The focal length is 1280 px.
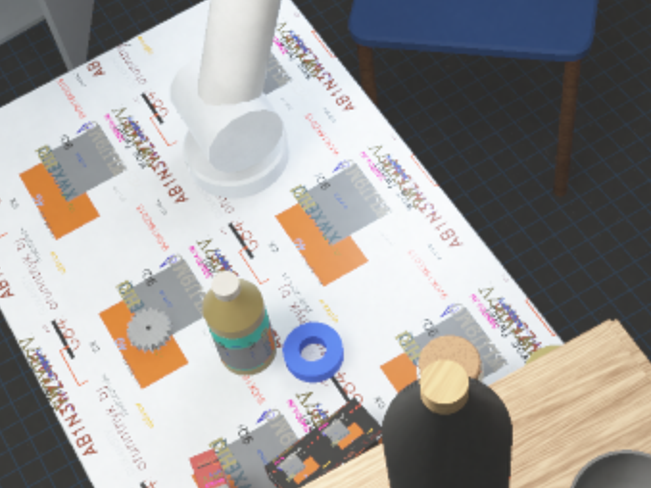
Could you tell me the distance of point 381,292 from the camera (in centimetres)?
152.1

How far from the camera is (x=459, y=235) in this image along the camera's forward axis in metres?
1.55

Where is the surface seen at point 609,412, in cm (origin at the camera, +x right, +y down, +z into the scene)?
(24.4, 14.5, 110.4)

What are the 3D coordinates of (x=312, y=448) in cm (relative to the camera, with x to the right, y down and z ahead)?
(-1.5, 22.3, 138.5)

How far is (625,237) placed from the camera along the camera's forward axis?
2610 millimetres

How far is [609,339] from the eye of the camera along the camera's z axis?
1.14m

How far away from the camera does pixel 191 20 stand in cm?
177.7

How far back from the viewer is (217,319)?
138.7 centimetres

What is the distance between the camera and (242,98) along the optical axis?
4.934 ft

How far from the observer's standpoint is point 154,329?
151.3cm

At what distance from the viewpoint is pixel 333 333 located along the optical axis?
147.8cm
